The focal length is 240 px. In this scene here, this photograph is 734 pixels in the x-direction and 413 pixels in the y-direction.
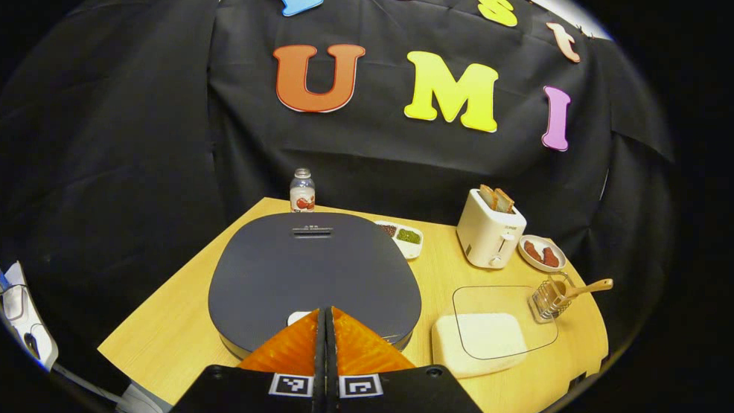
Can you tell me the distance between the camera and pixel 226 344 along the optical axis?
14.1 cm

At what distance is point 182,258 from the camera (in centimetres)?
70.0

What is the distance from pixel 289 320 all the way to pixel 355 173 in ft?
2.28

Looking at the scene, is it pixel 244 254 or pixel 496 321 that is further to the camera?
pixel 496 321

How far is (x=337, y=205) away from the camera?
2.840ft

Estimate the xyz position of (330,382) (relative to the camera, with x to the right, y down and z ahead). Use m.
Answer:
(-0.010, 0.074, 0.064)

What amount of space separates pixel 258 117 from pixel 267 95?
3.81 inches

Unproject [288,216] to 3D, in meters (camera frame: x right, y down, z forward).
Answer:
(-0.099, 0.014, 0.290)

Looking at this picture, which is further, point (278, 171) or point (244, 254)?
point (278, 171)

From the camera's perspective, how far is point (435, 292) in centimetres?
46.1

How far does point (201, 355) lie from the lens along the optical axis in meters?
0.22

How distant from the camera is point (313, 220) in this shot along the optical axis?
0.943 feet

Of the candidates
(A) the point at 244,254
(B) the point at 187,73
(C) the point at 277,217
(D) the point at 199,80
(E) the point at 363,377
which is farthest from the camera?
(D) the point at 199,80

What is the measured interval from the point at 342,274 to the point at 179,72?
2.848 feet

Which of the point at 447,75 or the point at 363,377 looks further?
the point at 447,75

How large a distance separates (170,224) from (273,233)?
698 millimetres

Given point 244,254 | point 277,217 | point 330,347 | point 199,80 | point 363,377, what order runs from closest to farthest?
point 363,377 → point 330,347 → point 244,254 → point 277,217 → point 199,80

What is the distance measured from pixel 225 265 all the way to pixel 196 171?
718 mm

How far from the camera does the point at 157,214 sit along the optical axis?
57.0 centimetres

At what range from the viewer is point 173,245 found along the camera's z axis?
653 mm

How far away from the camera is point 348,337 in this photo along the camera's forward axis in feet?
0.34

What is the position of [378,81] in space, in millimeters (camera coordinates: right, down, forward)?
(52, -464, 680)

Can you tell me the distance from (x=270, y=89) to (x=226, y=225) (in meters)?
0.66
